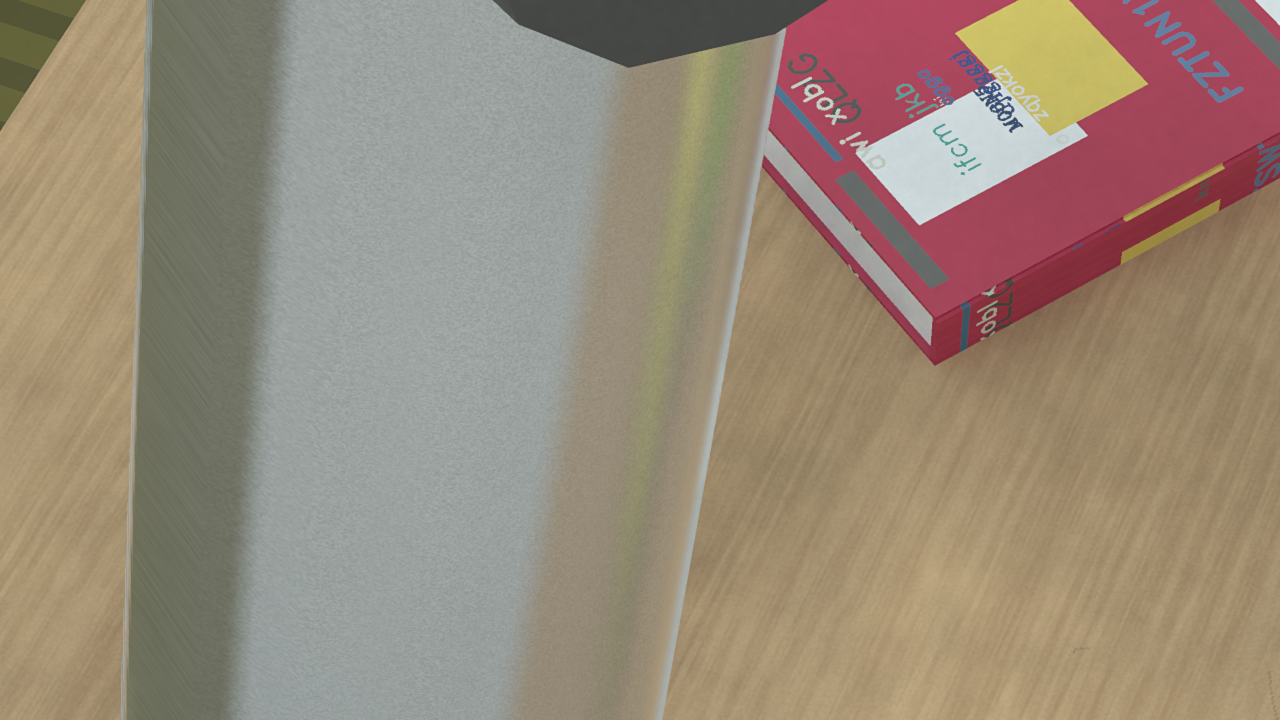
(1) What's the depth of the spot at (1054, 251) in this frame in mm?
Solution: 1041 millimetres
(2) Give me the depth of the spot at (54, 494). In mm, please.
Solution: 1024 millimetres
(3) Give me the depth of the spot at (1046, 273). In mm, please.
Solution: 1043 millimetres
